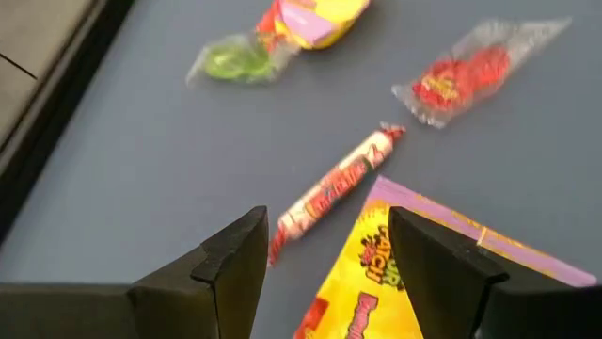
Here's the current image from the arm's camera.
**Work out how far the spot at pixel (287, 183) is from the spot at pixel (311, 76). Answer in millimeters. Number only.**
69

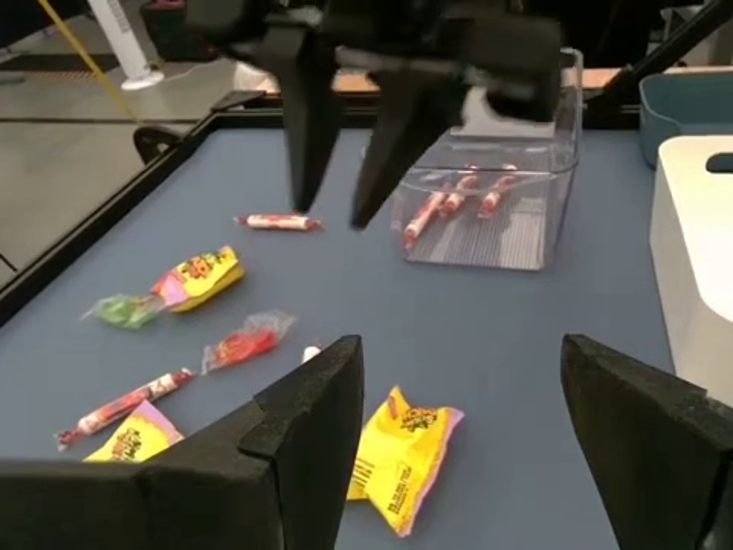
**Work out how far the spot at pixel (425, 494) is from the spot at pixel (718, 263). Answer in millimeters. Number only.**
289

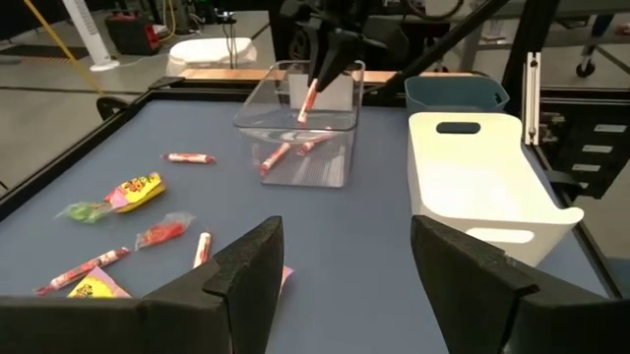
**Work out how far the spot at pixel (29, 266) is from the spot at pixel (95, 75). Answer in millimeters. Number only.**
3761

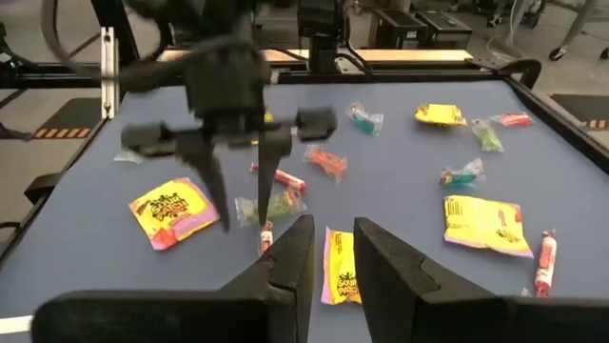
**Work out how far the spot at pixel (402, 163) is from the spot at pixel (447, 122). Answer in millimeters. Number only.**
118

